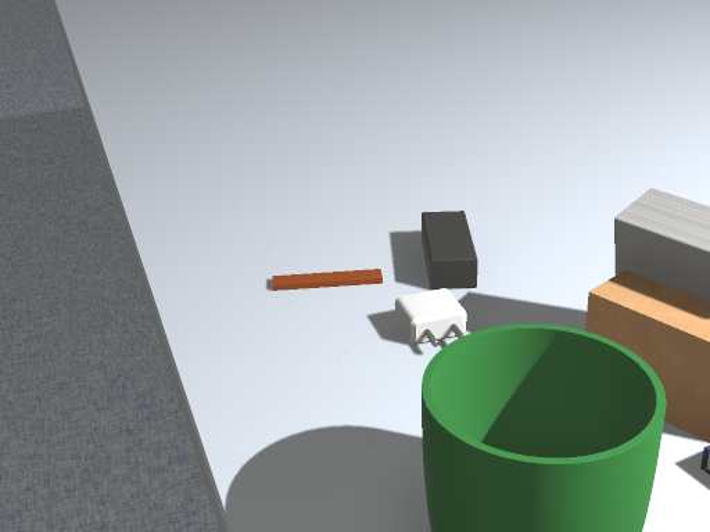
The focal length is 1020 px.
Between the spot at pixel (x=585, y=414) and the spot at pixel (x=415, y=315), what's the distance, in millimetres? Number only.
167

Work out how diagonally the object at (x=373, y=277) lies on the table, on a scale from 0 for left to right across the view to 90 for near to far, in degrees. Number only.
5

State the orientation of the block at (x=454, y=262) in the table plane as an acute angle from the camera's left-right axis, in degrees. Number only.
89

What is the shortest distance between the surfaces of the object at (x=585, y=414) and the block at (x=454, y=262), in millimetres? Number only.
198

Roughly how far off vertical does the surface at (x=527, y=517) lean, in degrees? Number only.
2

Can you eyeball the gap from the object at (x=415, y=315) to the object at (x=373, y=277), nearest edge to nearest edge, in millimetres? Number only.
54

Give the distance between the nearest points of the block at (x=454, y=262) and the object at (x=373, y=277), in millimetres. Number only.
34

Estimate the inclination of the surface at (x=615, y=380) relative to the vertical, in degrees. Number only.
1

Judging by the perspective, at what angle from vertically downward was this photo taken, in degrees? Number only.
62

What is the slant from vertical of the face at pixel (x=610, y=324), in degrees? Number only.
0

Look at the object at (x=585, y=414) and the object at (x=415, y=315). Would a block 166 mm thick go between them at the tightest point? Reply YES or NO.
NO

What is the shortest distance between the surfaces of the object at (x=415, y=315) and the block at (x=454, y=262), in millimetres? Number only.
31

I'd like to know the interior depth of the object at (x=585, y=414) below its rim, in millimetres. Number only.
84

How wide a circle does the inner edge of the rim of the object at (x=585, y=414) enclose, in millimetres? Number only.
106

